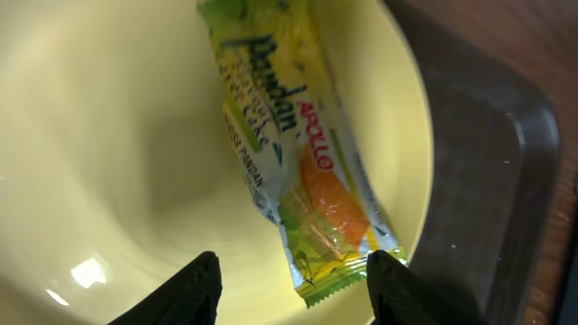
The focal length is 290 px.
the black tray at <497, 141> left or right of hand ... Right.
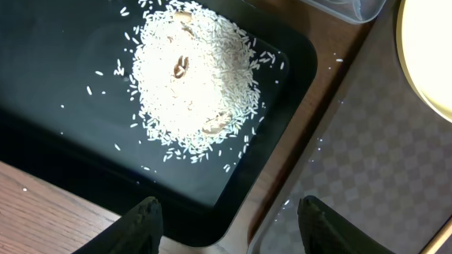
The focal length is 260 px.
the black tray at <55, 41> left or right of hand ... Left.
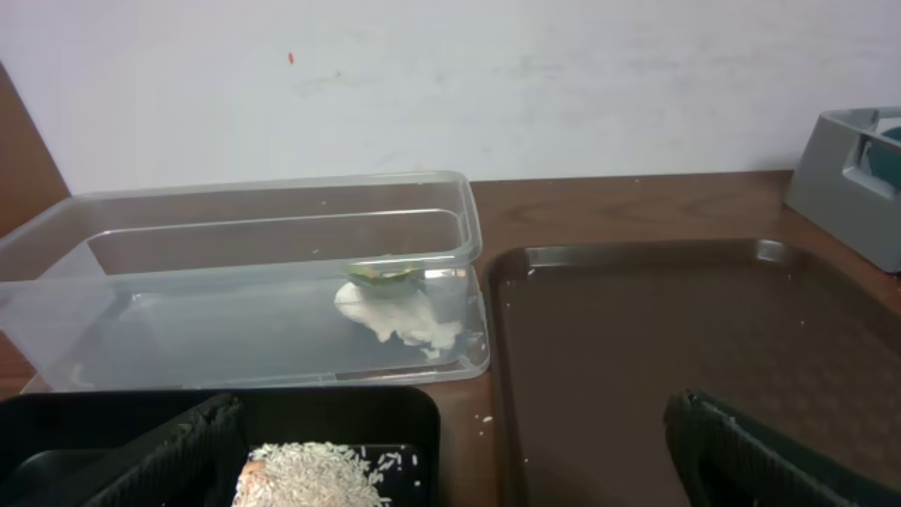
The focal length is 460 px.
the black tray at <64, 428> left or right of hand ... Left.
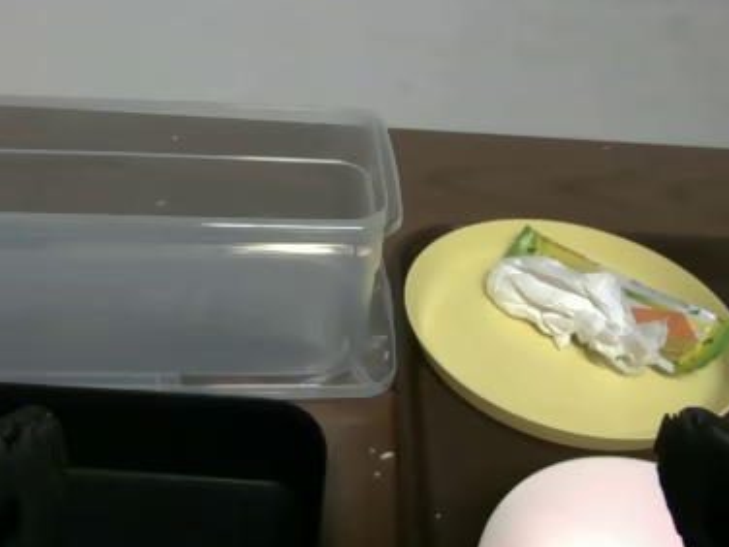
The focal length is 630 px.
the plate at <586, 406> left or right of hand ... Right.
